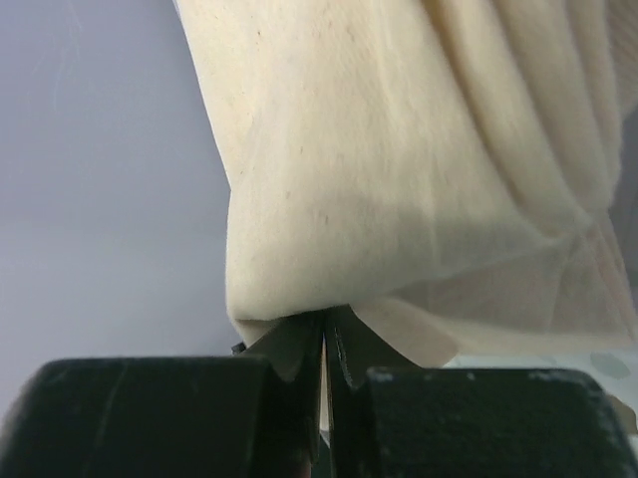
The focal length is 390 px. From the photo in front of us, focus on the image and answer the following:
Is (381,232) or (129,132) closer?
(381,232)

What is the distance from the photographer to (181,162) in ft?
2.093

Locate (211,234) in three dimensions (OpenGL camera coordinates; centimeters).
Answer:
(-21.2, 2.0, -72.1)

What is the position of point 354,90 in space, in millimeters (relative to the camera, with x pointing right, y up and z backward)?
(7, 39, -99)

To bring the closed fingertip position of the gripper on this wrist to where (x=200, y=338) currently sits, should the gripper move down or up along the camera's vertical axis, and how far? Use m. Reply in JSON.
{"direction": "down", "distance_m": 0.175}

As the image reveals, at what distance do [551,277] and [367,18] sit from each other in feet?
0.327

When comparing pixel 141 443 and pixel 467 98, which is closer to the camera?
pixel 141 443

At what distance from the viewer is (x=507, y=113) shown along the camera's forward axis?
0.095 metres

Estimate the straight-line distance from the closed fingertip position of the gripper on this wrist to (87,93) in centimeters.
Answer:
56.0

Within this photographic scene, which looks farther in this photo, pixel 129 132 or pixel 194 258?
pixel 194 258

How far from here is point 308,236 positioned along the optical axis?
101 millimetres

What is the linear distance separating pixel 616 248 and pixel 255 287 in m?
0.109

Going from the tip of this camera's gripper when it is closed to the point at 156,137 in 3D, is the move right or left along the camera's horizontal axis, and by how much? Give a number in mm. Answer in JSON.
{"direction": "left", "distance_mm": 264}

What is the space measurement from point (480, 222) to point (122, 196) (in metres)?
0.641

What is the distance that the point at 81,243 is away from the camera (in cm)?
62.3

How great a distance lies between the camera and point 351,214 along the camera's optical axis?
0.098 metres

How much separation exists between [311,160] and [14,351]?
77.8 centimetres

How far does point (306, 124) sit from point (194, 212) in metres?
0.625

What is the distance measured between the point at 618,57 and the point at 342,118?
0.069 m

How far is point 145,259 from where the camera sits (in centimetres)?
68.5

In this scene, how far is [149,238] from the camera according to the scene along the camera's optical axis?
67.1 cm

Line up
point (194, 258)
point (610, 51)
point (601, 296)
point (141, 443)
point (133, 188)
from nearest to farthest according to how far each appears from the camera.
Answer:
point (141, 443)
point (610, 51)
point (601, 296)
point (133, 188)
point (194, 258)

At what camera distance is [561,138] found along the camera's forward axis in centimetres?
10.3

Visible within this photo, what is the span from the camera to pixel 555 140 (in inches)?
4.06

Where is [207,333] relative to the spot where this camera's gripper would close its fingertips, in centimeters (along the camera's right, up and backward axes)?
(-24.7, -16.6, -66.8)

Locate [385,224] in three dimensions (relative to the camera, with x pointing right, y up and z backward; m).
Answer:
(0.014, 0.005, -0.098)

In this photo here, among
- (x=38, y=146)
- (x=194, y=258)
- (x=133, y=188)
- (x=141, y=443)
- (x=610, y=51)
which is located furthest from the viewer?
(x=194, y=258)
